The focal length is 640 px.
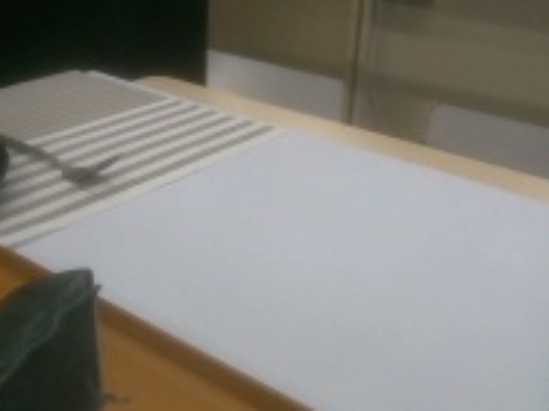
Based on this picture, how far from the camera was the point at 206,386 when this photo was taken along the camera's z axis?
0.914 ft

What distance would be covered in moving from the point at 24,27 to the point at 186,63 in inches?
14.45

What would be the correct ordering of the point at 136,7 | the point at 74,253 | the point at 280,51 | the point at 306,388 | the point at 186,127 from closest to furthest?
1. the point at 306,388
2. the point at 74,253
3. the point at 186,127
4. the point at 136,7
5. the point at 280,51

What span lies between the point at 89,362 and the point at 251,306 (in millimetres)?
257

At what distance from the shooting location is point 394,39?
59.64 inches

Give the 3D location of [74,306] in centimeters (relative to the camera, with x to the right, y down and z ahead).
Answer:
(-2.6, 1.3, 8.1)

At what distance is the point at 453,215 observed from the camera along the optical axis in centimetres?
44.7

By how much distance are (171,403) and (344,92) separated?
55.99 inches

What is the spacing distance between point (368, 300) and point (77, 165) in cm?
25.6

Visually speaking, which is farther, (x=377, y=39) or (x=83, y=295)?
(x=377, y=39)

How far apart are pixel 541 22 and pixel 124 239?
1207 mm

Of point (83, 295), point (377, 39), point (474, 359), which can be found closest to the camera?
point (83, 295)

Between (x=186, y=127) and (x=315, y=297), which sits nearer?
(x=315, y=297)

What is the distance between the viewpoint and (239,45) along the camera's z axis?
174.7cm

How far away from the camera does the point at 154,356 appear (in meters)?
0.295

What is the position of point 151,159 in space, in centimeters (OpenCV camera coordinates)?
(-9.7, -3.5, 50.6)

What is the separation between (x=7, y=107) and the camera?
59.7 centimetres

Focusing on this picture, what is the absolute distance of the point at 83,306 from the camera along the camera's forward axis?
0.083 metres

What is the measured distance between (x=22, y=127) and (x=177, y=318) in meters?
0.303

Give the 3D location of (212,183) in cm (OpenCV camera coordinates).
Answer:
(-4.5, -1.5, 47.2)

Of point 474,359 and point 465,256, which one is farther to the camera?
point 465,256

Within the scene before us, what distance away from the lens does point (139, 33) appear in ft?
3.463

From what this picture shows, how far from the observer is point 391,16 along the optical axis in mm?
1500
